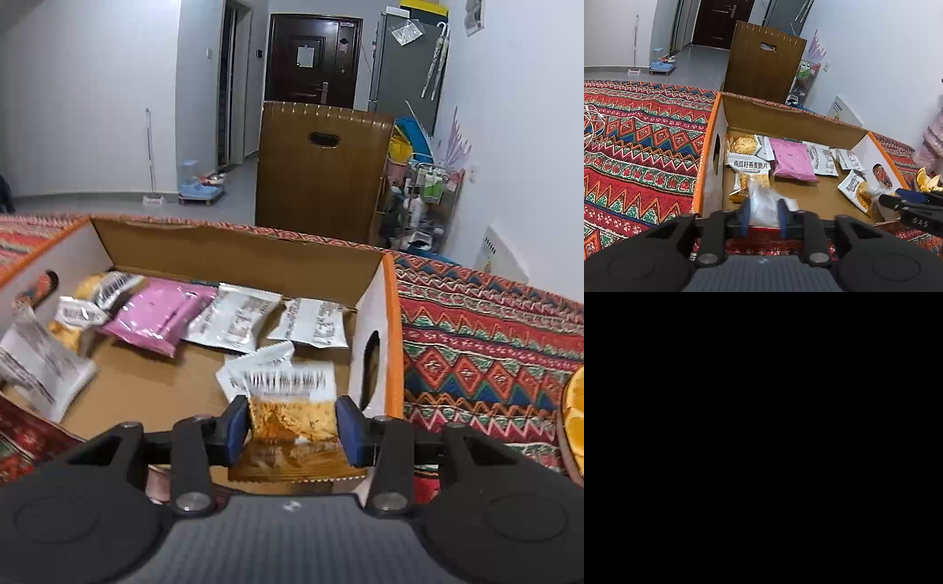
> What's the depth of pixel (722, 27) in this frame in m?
about 3.66 m
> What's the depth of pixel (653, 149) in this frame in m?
about 0.26 m
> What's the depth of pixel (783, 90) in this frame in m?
about 1.05 m
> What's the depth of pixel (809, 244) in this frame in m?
about 0.07 m
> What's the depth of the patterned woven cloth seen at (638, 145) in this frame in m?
about 0.25 m
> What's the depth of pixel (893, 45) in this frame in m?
about 0.83 m
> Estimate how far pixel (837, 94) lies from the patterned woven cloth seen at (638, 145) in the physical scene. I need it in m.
about 1.46 m
